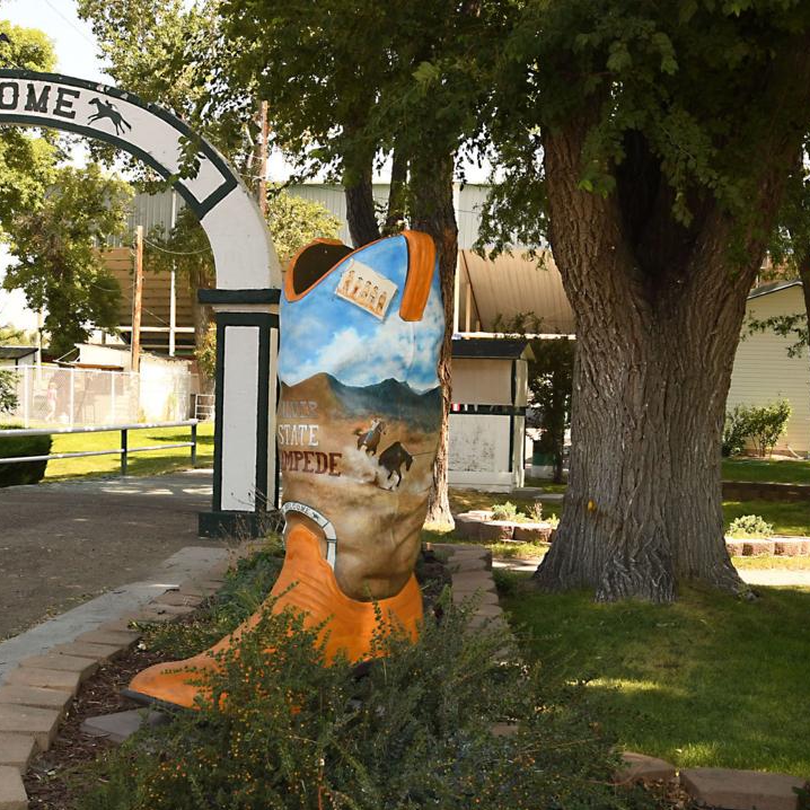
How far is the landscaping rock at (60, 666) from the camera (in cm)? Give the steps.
Edge pixels: (16, 670), (95, 668)
True span ≈ 30.8 cm
Span in pixels = √((95 − 16)² + (670 − 668)²) = 79 px
Focal length ≈ 1280 px
Depth = focal length × true span / span in pixels = 1280 × 30.8 / 79 = 499.0 cm
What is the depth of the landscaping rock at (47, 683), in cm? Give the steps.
Edge pixels: (8, 676), (79, 686)
True span ≈ 26.2 cm
Span in pixels = √((79 − 8)² + (686 − 676)²) = 72 px
Depth = focal length × true span / span in pixels = 1280 × 26.2 / 72 = 465.8 cm
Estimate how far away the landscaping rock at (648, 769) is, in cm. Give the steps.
Edge pixels: (620, 770), (677, 772)
True span ≈ 16.8 cm
Span in pixels = √((677 − 620)² + (772 − 770)²) = 57 px
Depth = focal length × true span / span in pixels = 1280 × 16.8 / 57 = 377.3 cm
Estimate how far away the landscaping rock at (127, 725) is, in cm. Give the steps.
Edge pixels: (82, 732), (163, 716)
True span ≈ 28.2 cm
Span in pixels = √((163 − 82)² + (732 − 716)²) = 83 px
Depth = focal length × true span / span in pixels = 1280 × 28.2 / 83 = 434.9 cm
